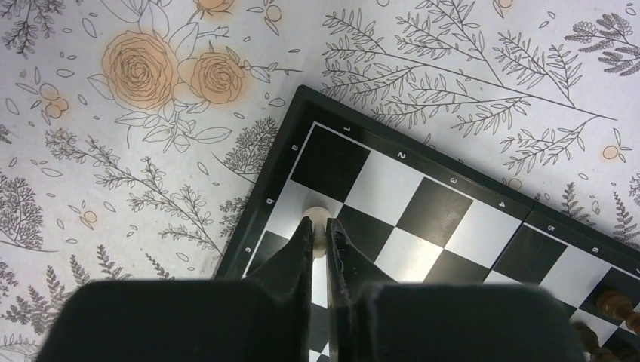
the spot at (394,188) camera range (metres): 0.173
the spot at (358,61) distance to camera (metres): 0.171
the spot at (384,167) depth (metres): 0.170
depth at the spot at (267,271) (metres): 0.084
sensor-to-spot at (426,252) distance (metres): 0.184
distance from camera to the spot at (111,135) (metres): 0.180
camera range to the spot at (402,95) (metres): 0.176
